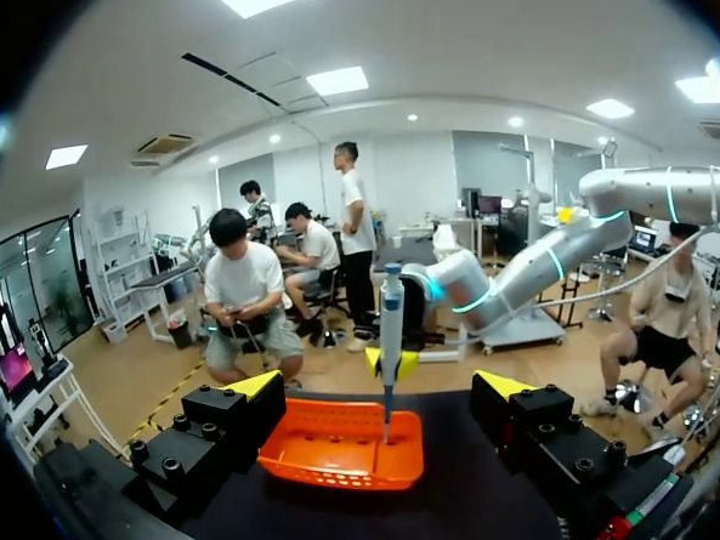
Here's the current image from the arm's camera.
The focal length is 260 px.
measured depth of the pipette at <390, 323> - 0.3 metres
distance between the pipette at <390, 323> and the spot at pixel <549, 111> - 4.2 metres
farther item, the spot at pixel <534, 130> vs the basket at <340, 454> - the spot at pixel <534, 130>
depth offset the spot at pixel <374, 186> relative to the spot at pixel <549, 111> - 2.4 metres
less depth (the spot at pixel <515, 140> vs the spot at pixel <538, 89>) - the spot at pixel <538, 89>
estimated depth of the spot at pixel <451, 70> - 2.1 metres
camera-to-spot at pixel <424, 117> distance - 3.5 metres
